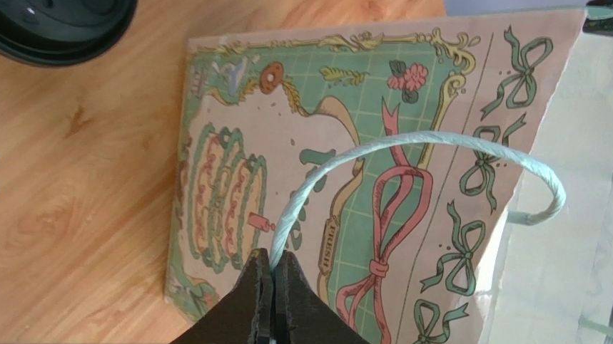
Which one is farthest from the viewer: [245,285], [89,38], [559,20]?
[89,38]

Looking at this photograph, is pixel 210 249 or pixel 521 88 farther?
pixel 210 249

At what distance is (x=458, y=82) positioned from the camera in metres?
0.18

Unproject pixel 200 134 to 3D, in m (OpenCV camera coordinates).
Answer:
(-0.074, -0.026, 0.321)

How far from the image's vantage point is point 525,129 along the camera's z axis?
0.16m

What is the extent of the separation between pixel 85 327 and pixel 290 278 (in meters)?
0.27

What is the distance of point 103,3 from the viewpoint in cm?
21.1

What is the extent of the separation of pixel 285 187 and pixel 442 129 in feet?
0.31

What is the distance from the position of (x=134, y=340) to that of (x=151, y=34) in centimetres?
23.5

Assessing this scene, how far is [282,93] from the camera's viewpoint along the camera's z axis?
259mm

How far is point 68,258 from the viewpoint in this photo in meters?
0.31

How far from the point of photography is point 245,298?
0.318ft

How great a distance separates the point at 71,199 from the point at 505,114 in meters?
0.27

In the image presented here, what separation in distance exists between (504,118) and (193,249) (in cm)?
22.4

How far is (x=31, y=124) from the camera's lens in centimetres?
28.1

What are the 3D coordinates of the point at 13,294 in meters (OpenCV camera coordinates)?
(-0.188, 0.079, 0.280)

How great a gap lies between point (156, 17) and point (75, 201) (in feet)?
0.48

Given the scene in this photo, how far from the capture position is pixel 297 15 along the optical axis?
452mm

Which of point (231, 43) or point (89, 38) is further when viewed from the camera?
point (231, 43)

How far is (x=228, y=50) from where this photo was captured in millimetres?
305

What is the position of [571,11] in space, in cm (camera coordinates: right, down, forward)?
(8.7, -5.3, 16.2)

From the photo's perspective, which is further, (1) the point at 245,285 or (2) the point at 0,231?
(2) the point at 0,231

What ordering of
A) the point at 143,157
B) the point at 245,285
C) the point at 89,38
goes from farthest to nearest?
the point at 143,157, the point at 89,38, the point at 245,285
